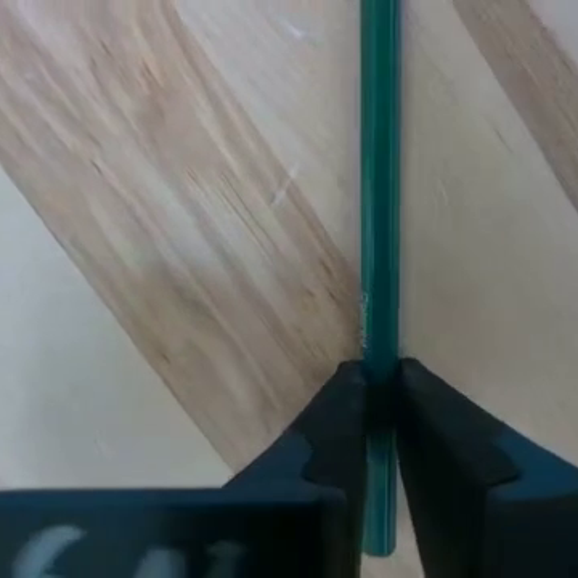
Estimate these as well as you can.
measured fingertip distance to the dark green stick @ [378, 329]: 0.8 inches.
